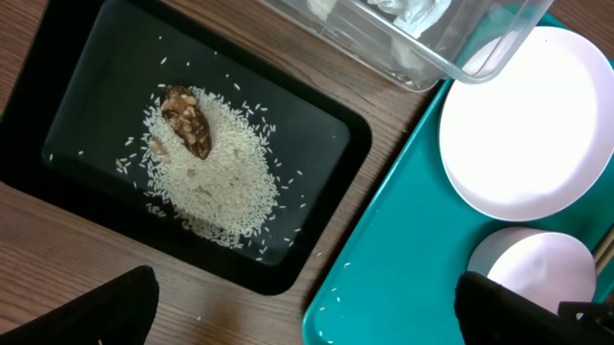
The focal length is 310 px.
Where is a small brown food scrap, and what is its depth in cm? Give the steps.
Pixel: (184, 116)
Edge pixels: (168, 85), (206, 157)
Apparent span = sqrt((206 - 168)^2 + (157 - 85)^2) = 81 px
Physical span ≈ 7.0 cm
Depth = focal length * physical span / apparent span = 310 * 7.0 / 81 = 26.8 cm
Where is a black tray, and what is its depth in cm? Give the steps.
Pixel: (94, 72)
Edge pixels: (24, 67), (338, 203)
Apparent span = sqrt((338 - 24)^2 + (203 - 67)^2) = 342 px
Physical span ≈ 28.4 cm
Depth = focal length * physical span / apparent span = 310 * 28.4 / 342 = 25.7 cm
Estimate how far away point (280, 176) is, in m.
0.30
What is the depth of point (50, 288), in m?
0.31
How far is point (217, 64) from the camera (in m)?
0.28
